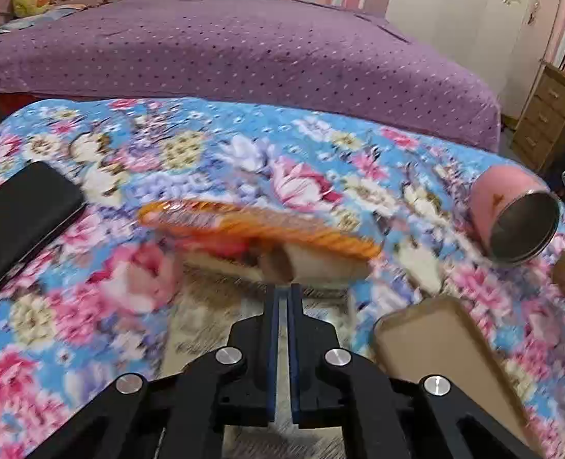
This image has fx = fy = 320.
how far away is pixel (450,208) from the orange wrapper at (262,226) 19.3 centimeters
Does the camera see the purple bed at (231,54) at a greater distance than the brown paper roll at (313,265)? Yes
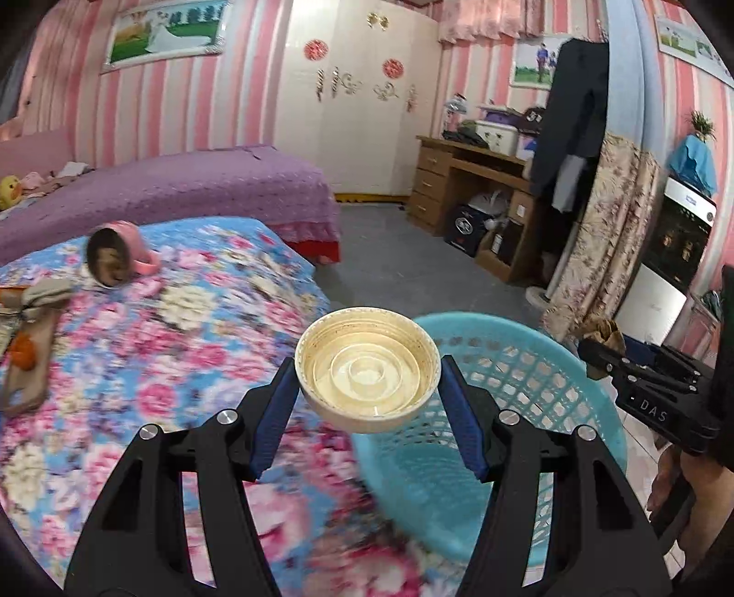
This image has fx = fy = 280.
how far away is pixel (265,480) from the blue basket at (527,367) 28.1 centimeters
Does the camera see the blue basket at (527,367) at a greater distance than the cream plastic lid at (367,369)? Yes
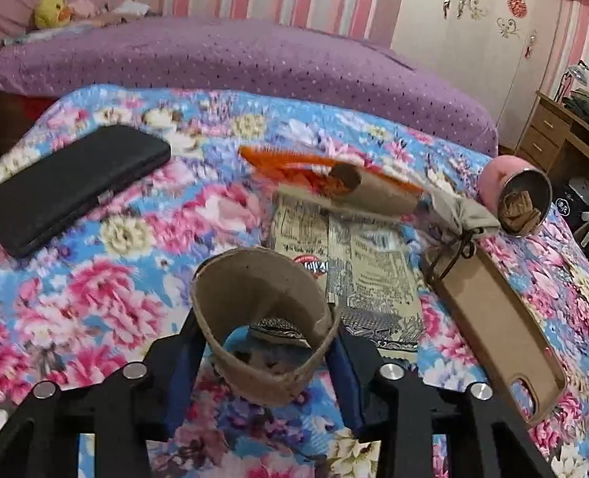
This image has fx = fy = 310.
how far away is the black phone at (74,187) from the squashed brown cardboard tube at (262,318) 15.4 centimeters
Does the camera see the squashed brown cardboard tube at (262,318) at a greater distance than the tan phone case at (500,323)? No
